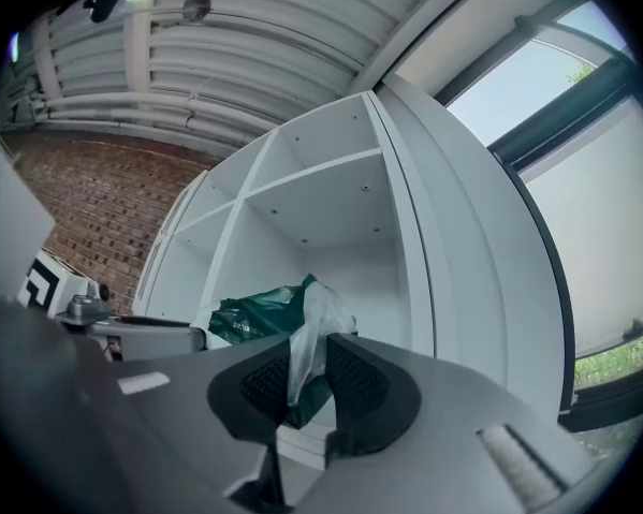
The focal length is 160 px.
Q: Of point (448, 167) and point (209, 282), which one is farther from the camera?
[A] point (209, 282) [B] point (448, 167)
A: [B]
Q: camera to point (432, 350) distance pls
[A] 17.6 cm [B] 34.7 cm [C] 68.6 cm [D] 8.9 cm
A: [D]
Q: Estimate the camera's range to point (423, 132).
[A] 38.7 cm [B] 22.7 cm
A: [A]
Q: How far does point (345, 180) lie from the point of view of this shot?
[A] 23.1 cm [B] 50.2 cm [C] 4.9 cm [D] 10.6 cm
A: [A]
Q: Depth to point (412, 116), please.
[A] 43.4 cm [B] 26.4 cm
A: [A]
Q: what depth is point (342, 297) at
[A] 19.9 cm [B] 10.7 cm [C] 37.3 cm [D] 5.7 cm
A: [C]
Q: How far is it from point (342, 297) over to point (432, 350)?
[A] 56.3 cm [B] 28.7 cm [C] 110.6 cm [D] 14.6 cm
A: [B]
